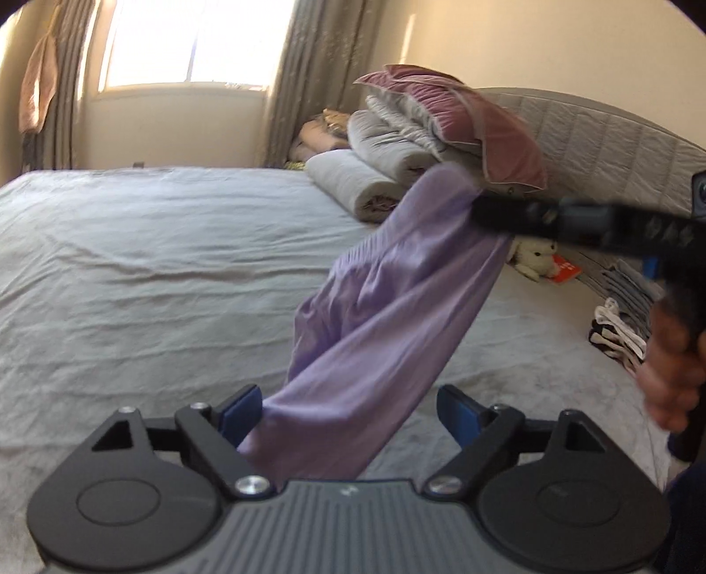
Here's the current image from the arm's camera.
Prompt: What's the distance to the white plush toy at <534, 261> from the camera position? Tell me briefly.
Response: Close to 0.769m.

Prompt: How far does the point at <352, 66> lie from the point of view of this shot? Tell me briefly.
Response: It's about 2.059m away.

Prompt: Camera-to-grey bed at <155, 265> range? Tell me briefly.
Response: I'd estimate 0.456m.

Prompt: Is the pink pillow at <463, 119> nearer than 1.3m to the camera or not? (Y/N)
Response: Y

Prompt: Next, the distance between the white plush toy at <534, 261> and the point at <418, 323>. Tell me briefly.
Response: Best guess: 0.797m.

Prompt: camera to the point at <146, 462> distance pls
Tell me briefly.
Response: 0.060m or so.

